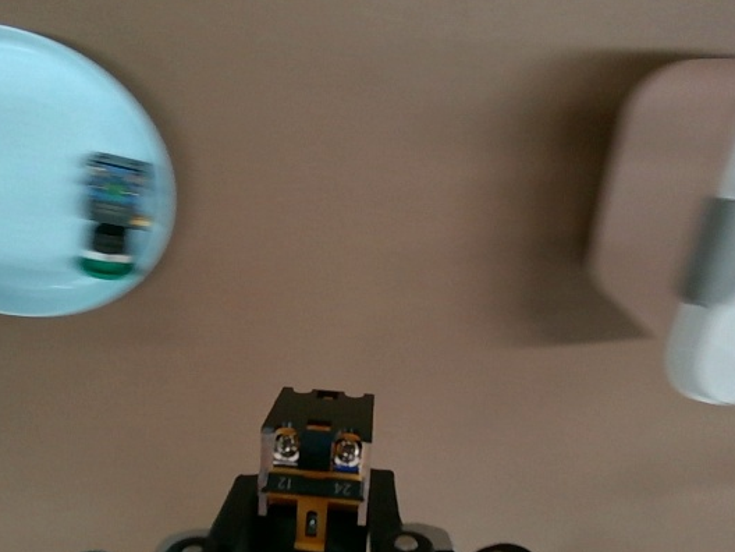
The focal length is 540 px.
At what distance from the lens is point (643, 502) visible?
648 millimetres

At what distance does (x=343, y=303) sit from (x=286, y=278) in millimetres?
52

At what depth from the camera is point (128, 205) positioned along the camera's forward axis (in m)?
0.342

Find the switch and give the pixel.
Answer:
(318,469)

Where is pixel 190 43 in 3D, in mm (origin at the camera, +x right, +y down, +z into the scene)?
(-112, -146, 340)

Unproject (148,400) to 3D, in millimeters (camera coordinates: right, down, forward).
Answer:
(-182, 103, 435)

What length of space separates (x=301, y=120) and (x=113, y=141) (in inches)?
4.91

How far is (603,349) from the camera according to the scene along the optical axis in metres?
0.528

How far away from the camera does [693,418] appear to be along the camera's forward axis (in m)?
0.604

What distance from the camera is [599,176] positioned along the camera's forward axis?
449 millimetres

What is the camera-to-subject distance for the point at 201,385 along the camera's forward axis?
1.446 ft

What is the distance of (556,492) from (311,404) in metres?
0.546

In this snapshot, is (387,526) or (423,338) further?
(423,338)

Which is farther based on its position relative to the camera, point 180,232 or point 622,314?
point 622,314

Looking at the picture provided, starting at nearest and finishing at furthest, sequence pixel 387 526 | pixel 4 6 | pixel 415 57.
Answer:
pixel 387 526
pixel 4 6
pixel 415 57

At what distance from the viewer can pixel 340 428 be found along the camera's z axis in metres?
0.141

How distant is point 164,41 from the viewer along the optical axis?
1.102 ft

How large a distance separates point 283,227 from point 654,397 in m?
0.438
